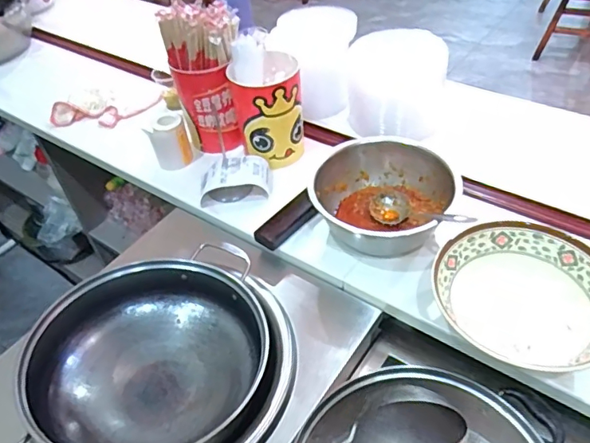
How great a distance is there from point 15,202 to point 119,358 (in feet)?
5.411

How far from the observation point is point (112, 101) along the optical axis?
108.7 cm

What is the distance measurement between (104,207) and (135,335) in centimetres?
76.5

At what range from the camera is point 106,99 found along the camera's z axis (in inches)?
42.78

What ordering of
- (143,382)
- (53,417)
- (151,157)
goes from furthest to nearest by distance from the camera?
(151,157) → (143,382) → (53,417)

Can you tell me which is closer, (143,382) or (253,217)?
(143,382)

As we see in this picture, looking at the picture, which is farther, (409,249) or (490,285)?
(409,249)

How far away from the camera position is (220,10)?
82.7 cm

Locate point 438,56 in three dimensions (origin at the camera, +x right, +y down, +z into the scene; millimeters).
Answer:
(247, -284, 883)

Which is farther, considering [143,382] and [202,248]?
[202,248]

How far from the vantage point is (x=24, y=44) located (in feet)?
4.356

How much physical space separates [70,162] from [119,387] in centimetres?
78.3

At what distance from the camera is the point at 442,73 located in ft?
2.945

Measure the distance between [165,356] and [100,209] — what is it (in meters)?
0.806

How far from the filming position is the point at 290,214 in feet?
2.605

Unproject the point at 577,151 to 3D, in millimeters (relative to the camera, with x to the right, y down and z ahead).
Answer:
(525, -130, 950)

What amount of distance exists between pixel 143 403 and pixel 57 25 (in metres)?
1.323

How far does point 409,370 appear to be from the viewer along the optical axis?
1.978 feet

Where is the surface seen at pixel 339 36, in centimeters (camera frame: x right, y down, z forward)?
(8.2, -34.5, 95.1)

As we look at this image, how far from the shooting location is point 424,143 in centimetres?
94.7

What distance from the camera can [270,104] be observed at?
81.2 cm

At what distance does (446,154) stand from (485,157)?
83mm

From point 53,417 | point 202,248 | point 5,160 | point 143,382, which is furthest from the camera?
point 5,160
